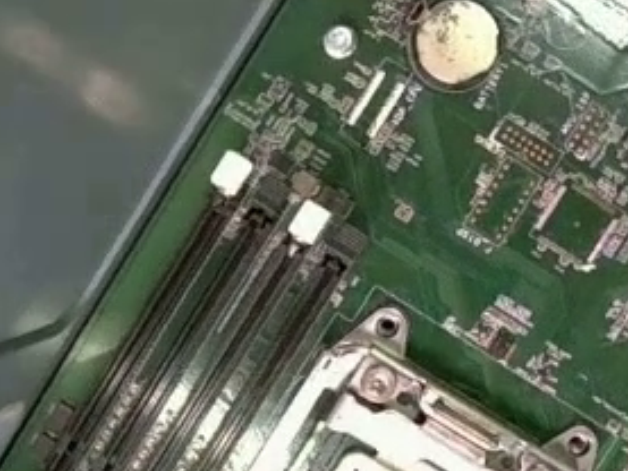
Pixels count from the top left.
Which one's further back, point (73, 55) or point (1, 35)? Answer: point (73, 55)
distance camera point (103, 112)
In millimeters, please. Just the number. Answer: 156
What's farther from the viewpoint: point (200, 26) or point (592, 35)? Answer: point (592, 35)
What's the camera depth reading for point (366, 424) in millimeters? Just the number. Answer: 215
Give the depth of point (143, 352) relative to the camera. In millimeters, please. Just the number. Answer: 222
Find the distance between point (366, 424) and point (73, 55). In millimeters, please. Just the number. Answer: 120
